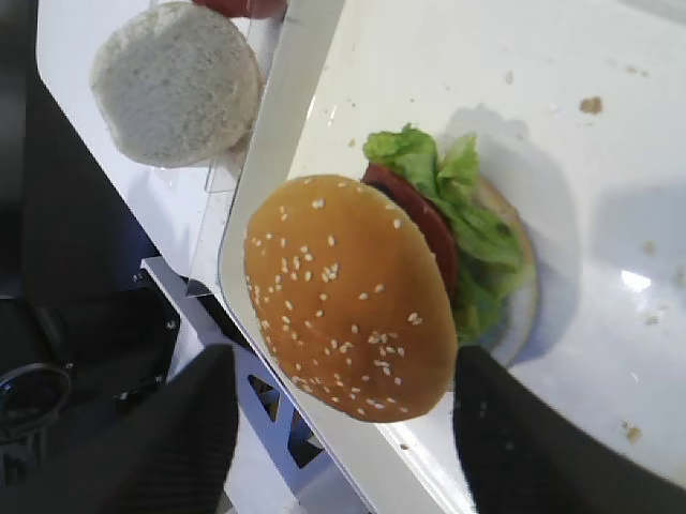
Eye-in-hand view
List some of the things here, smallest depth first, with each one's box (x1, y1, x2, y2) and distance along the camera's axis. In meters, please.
red object: [362, 164, 458, 296], 0.170 m
green lettuce: [363, 124, 523, 344], 0.171 m
bottom burger bun: [476, 177, 539, 366], 0.188 m
white round bun: [91, 2, 262, 167], 0.271 m

